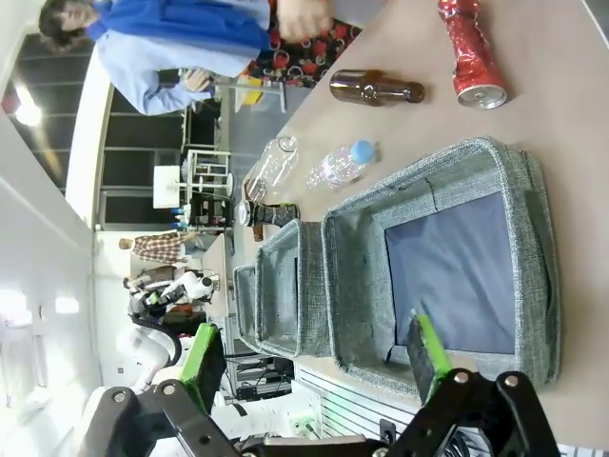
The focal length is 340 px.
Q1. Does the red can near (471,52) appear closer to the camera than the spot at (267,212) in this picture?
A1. Yes

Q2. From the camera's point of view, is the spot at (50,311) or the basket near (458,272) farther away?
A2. The spot at (50,311) is further.

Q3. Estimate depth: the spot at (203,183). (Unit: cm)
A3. The depth is 509.2 cm.

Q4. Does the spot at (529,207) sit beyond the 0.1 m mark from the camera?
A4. Yes

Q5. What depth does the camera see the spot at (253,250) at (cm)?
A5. The depth is 113.4 cm.

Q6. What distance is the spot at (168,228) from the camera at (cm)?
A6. It's roughly 575.6 cm from the lens.

